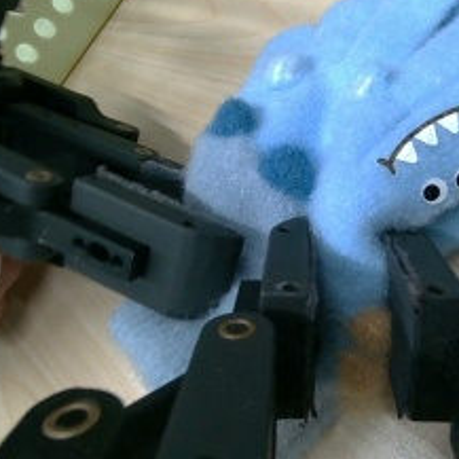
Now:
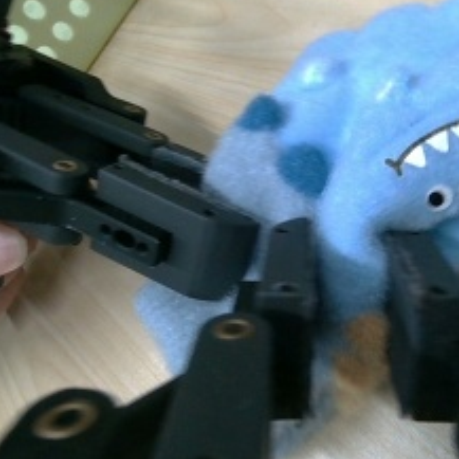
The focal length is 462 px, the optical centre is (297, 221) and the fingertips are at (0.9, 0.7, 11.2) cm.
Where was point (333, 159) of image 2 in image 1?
[316, 159]
